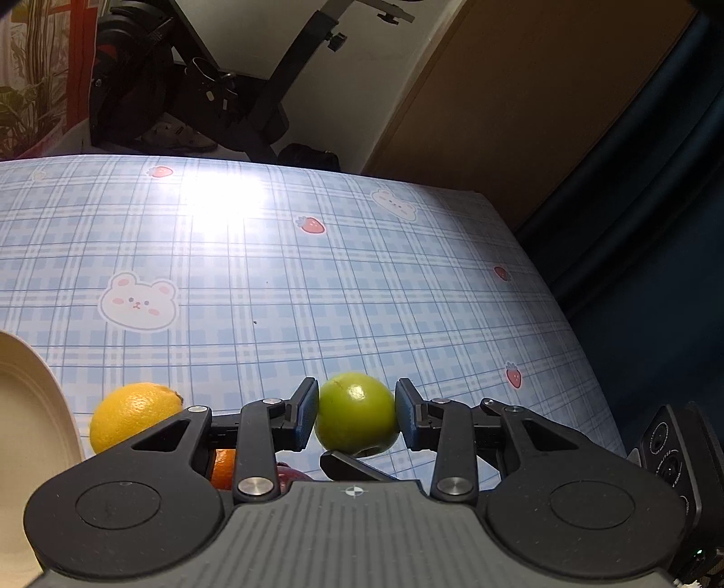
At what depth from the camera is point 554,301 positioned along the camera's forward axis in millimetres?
465

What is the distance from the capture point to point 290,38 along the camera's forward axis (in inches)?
32.28

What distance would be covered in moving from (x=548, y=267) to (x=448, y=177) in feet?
0.854

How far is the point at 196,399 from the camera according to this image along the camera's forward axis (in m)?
0.204

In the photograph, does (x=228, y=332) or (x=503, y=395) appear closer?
(x=228, y=332)

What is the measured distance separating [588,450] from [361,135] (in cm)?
123.3

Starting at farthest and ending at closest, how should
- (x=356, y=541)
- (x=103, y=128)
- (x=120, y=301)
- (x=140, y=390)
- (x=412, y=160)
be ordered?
1. (x=103, y=128)
2. (x=412, y=160)
3. (x=120, y=301)
4. (x=140, y=390)
5. (x=356, y=541)

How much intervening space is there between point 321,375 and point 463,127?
45.3 cm

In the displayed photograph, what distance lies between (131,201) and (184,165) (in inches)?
3.24

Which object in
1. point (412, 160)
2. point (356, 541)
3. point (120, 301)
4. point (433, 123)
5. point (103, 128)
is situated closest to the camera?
point (356, 541)

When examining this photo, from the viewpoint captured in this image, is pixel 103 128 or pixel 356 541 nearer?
pixel 356 541

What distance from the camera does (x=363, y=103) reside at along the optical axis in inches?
39.54

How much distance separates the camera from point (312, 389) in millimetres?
132

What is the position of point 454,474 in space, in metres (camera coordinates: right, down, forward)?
(0.021, 0.036, 0.063)

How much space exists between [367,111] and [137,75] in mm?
775

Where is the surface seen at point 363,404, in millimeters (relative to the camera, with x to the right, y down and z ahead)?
(4, 44, 146)

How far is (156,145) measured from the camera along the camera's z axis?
2.997 feet

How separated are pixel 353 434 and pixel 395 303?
0.194m

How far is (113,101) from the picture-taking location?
2.305 ft

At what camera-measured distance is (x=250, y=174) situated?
1.139ft

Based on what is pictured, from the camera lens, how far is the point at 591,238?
48.7 centimetres

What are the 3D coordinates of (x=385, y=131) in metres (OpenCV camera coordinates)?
(0.051, -0.299, 0.523)

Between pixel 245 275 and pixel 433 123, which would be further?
pixel 433 123
